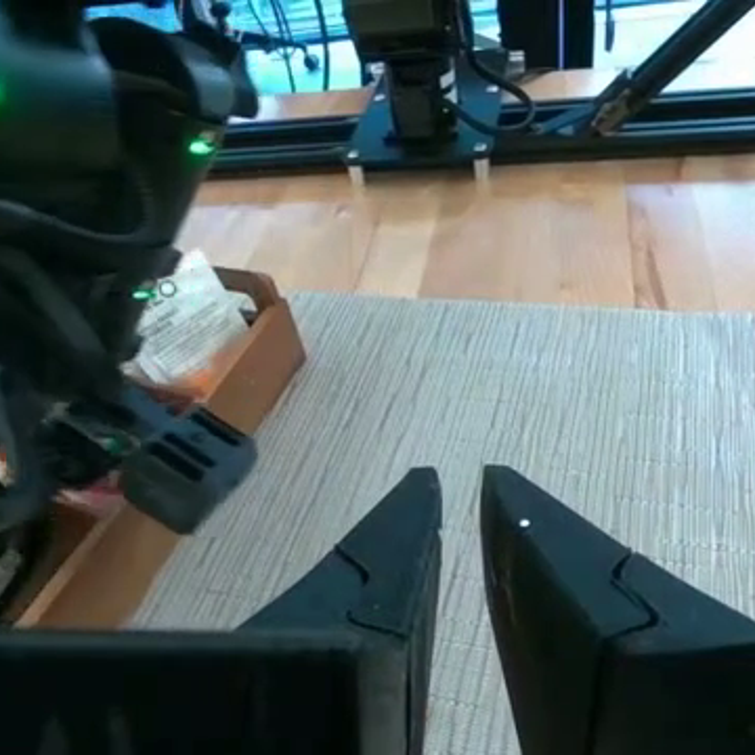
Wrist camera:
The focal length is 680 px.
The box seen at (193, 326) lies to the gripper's left.
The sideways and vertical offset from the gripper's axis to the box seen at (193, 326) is 12.2 cm to the left and 4.1 cm down.
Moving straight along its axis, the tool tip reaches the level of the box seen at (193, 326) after 26.1 cm.
